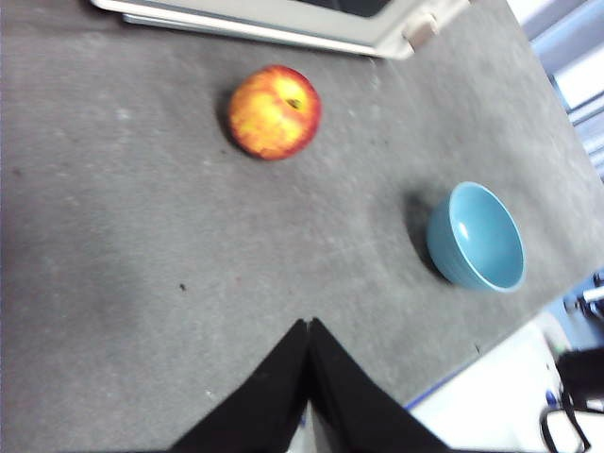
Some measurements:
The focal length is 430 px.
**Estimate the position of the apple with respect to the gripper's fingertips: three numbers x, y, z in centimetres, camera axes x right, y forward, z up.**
[-2.6, 20.6, 12.4]

